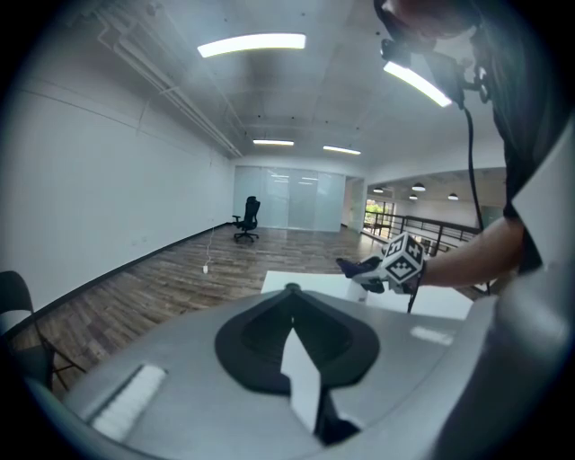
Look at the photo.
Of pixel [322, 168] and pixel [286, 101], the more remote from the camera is pixel [322, 168].
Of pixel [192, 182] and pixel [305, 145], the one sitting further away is pixel [305, 145].
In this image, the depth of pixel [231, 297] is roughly 1.33m.
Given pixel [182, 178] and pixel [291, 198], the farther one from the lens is pixel [291, 198].
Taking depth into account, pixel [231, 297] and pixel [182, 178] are 2.63m apart.
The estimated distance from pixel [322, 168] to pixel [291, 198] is 1.53m.
